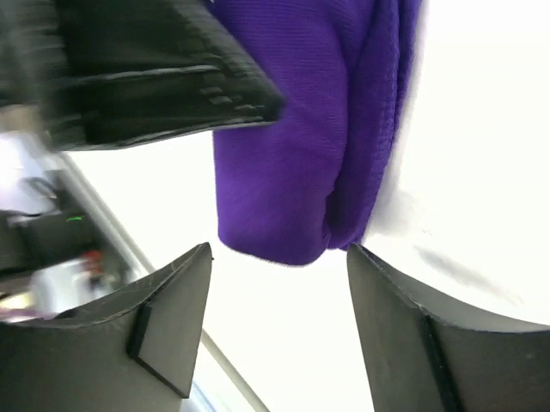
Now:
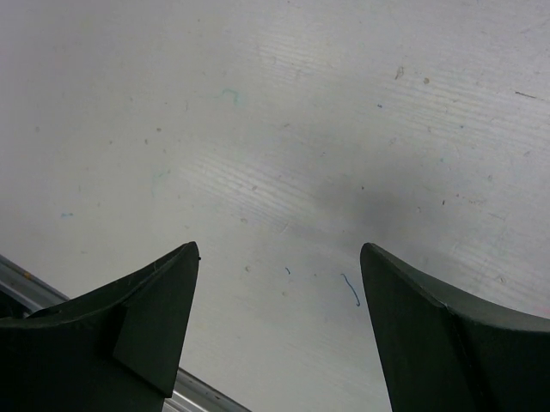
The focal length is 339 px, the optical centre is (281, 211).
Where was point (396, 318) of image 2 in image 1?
on the gripper
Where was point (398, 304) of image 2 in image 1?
on the gripper
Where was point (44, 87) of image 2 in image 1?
hidden
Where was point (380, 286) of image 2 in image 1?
on the gripper
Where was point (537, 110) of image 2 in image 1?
out of view
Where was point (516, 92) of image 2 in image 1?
out of view
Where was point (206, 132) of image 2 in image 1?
hidden
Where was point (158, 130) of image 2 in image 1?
hidden
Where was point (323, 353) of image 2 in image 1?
out of view
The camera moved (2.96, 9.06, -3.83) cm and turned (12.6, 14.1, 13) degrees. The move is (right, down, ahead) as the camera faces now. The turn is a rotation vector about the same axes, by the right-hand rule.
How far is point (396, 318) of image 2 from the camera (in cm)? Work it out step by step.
In image 1: it moves with the camera, so can't triangulate
Depth ~ 10.4 cm
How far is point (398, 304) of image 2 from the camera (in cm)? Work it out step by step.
In image 1: it moves with the camera, so can't triangulate
Depth ~ 10.3 cm
